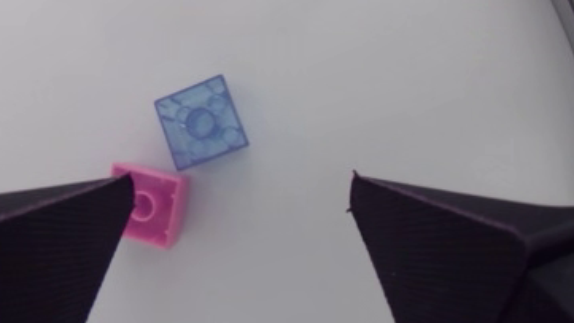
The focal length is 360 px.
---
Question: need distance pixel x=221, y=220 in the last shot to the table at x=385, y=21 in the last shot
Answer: Around 0.125 m.

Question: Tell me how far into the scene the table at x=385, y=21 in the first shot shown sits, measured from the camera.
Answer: Roughly 0.166 m from the viewpoint.

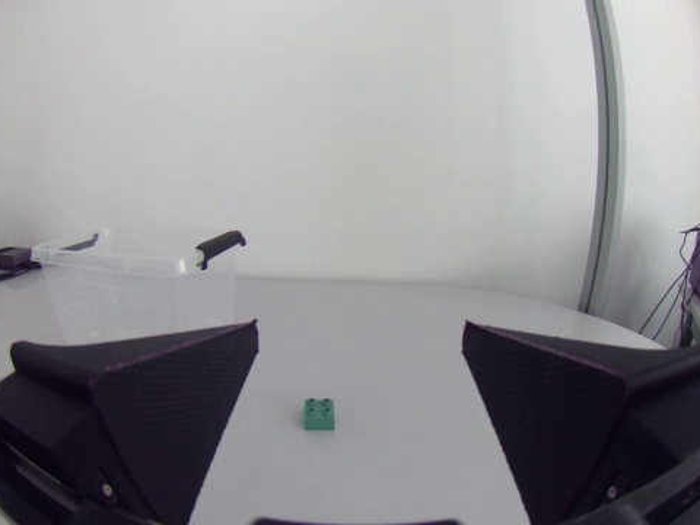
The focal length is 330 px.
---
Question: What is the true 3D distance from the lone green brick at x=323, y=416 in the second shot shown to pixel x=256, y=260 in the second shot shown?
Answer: That's roughly 0.558 m.

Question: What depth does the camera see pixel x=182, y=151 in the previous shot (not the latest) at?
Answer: 0.142 m from the camera.

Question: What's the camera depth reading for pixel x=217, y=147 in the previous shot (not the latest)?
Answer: The depth is 0.143 m.

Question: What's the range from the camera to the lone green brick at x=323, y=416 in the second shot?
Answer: It's 0.315 m away.

